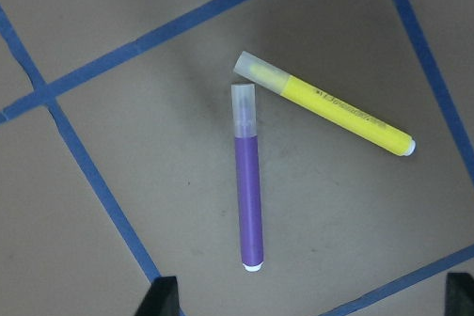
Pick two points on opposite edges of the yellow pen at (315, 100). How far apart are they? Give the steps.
True span ≈ 13.0 cm
Edges: (238, 61), (412, 150)
Span in the image = √((412 - 238)² + (150 - 61)²) = 195 px
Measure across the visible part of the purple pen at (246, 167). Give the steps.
True span ≈ 13.4 cm
Edges: (242, 84), (252, 271)
Span in the image = √((252 - 242)² + (271 - 84)²) = 187 px
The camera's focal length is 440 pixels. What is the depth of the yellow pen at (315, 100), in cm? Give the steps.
Distance from the camera = focal length × true span / span in the image = 440 × 13.0 / 195 = 29.3 cm
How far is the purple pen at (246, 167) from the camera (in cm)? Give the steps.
Distance from the camera = focal length × true span / span in the image = 440 × 13.4 / 187 = 31.5 cm
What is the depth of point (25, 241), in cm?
30.9
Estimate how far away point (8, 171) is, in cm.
30.0
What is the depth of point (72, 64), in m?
0.288
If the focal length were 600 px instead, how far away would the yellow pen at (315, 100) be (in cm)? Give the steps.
Distance from the camera = focal length × true span / span in the image = 600 × 13.0 / 195 = 40.0 cm
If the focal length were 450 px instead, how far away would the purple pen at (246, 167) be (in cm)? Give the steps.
Distance from the camera = focal length × true span / span in the image = 450 × 13.4 / 187 = 32.2 cm
